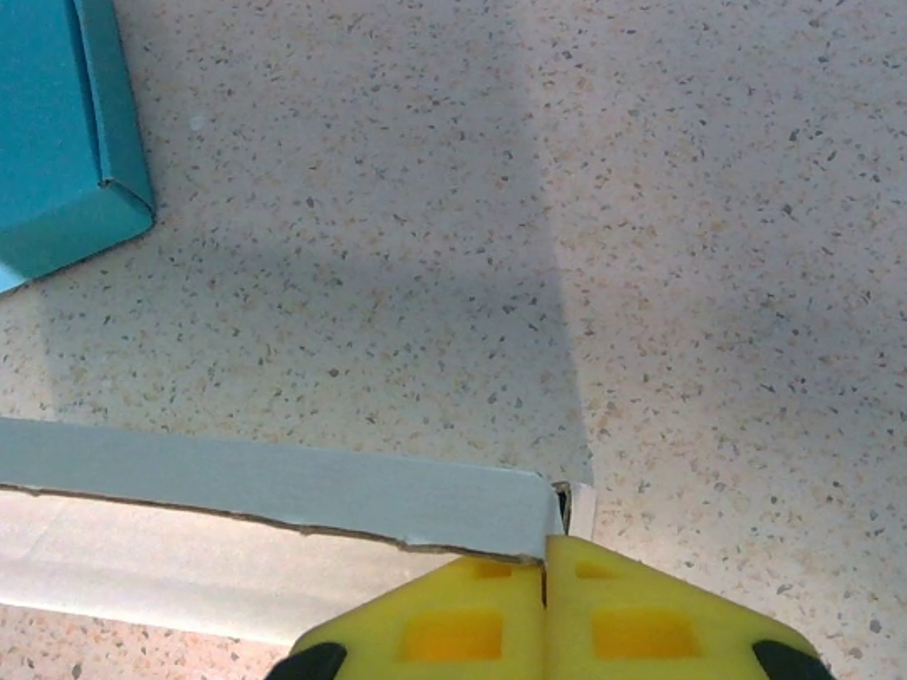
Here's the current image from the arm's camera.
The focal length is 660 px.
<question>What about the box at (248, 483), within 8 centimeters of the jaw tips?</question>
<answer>Yes.</answer>
